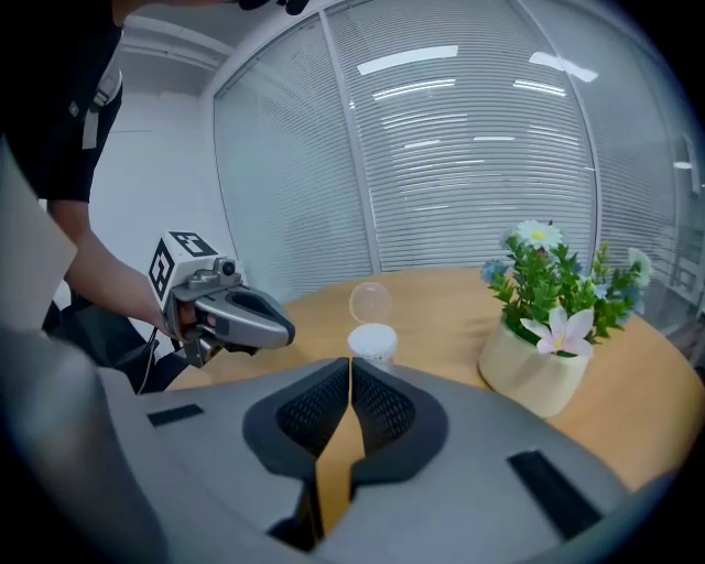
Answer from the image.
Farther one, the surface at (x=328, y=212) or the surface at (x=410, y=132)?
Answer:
the surface at (x=328, y=212)
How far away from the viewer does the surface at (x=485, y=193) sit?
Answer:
19.7 inches
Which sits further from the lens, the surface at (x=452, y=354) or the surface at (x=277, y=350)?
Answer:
the surface at (x=277, y=350)
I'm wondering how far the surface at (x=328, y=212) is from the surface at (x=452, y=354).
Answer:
29.8 inches
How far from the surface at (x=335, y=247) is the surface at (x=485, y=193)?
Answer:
27.7 inches
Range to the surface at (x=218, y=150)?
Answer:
34.8 inches
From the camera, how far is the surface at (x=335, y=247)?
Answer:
32.6 inches
